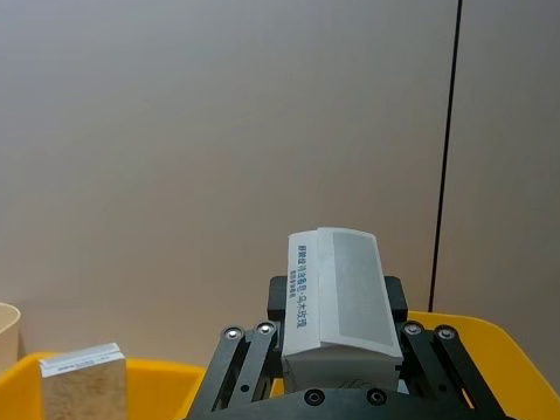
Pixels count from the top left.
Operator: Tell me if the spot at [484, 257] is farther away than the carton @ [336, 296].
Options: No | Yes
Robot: Yes
